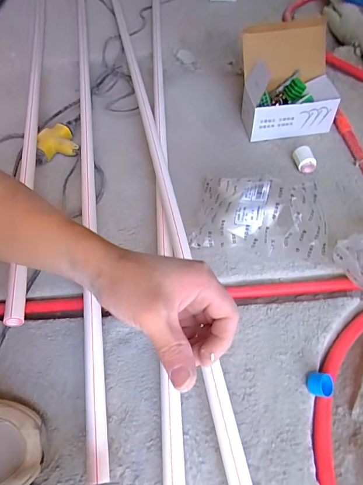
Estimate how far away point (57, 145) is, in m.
0.709
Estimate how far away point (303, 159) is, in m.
0.653
